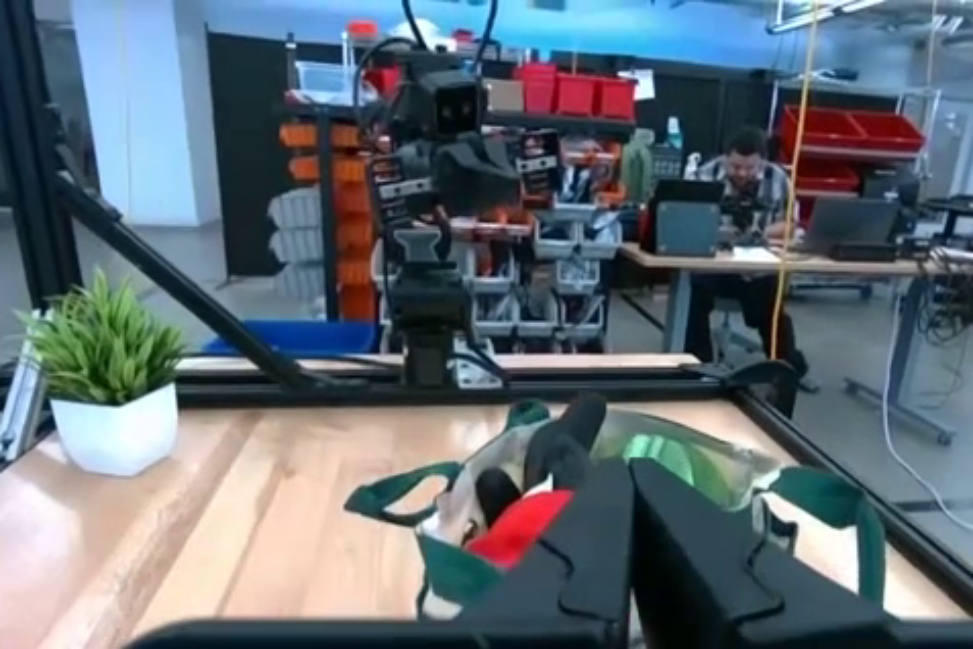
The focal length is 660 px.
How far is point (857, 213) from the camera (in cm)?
258.5
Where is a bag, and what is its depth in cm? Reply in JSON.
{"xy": [731, 472], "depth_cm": 33.1}
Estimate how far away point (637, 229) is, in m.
2.611
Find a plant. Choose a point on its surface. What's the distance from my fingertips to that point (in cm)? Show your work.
Where the fingertips would meet: pixel (627, 485), depth ≈ 10.9 cm
Plant: pixel (105, 358), depth ≈ 51.7 cm
Forward = object depth - fingertip depth = 51.7 - 10.9 = 40.8 cm
Right of the fingertips ≈ -37.1 cm
Down from the fingertips ≈ -3.0 cm
Distance = sqrt(forward^2 + right^2 + down^2) = sqrt(40.8^2 + (-37.1)^2 + (-3.0)^2) = 55.2 cm
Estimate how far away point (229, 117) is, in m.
4.168
